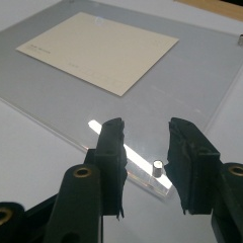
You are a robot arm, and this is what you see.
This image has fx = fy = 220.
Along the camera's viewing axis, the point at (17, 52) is 31 cm out.
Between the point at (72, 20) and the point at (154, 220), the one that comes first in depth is the point at (154, 220).
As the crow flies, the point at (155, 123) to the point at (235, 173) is 14 cm.
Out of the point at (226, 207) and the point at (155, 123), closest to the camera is the point at (226, 207).
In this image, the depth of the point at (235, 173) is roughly 7 cm.
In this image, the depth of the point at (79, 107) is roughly 22 cm.
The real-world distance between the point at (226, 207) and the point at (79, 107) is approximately 18 cm.
